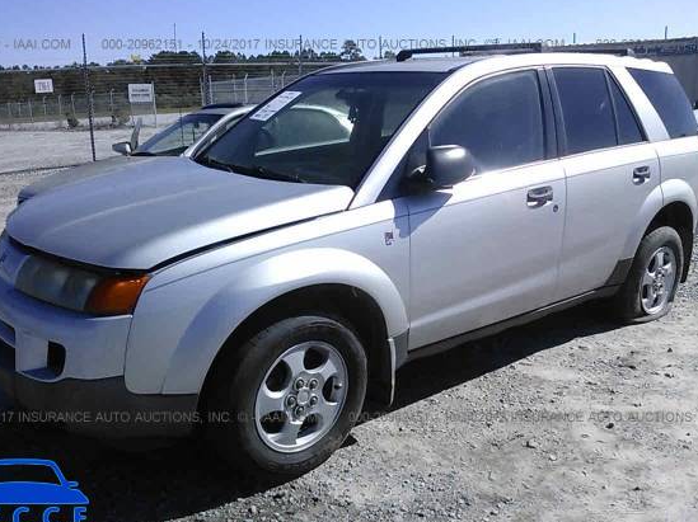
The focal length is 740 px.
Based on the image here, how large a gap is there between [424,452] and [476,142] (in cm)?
167

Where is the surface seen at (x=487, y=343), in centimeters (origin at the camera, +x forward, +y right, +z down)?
(512, 96, 57)

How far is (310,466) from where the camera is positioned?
11.2ft

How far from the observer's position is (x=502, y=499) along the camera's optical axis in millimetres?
3284

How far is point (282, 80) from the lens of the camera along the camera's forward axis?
2199 centimetres

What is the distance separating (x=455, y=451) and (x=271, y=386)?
104 centimetres

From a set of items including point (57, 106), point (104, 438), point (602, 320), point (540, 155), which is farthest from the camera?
point (57, 106)

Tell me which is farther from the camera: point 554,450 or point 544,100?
point 544,100

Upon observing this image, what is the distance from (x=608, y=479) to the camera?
11.3 feet

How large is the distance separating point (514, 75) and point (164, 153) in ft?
13.9

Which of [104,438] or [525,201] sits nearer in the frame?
[104,438]

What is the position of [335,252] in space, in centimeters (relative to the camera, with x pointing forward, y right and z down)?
(333, -6, -4)

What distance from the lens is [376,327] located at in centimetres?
362

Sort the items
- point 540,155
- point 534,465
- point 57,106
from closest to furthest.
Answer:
point 534,465 < point 540,155 < point 57,106

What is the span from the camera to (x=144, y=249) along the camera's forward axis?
9.57 feet

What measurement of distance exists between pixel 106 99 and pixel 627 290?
40.0 metres

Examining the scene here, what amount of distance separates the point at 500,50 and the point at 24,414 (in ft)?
11.9

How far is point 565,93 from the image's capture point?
4.58 m

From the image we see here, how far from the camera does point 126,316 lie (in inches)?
111

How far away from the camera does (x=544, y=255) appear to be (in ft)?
14.2

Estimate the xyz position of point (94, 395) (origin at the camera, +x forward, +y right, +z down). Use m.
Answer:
(2.85, -0.99, 0.52)

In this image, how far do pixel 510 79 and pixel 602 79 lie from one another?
975 millimetres

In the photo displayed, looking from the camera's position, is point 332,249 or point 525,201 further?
point 525,201
